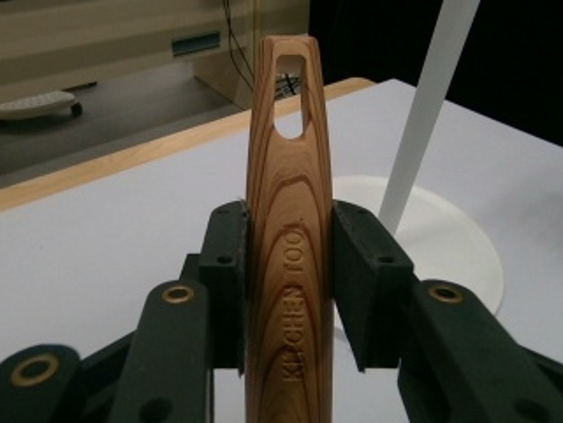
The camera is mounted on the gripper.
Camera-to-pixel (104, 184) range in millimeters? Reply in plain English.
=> Somewhere near 420 mm.
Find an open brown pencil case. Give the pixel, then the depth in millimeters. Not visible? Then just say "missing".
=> missing
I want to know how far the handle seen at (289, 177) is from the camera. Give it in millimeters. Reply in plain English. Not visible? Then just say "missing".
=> About 97 mm.
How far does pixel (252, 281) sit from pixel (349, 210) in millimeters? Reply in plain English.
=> Around 31 mm.
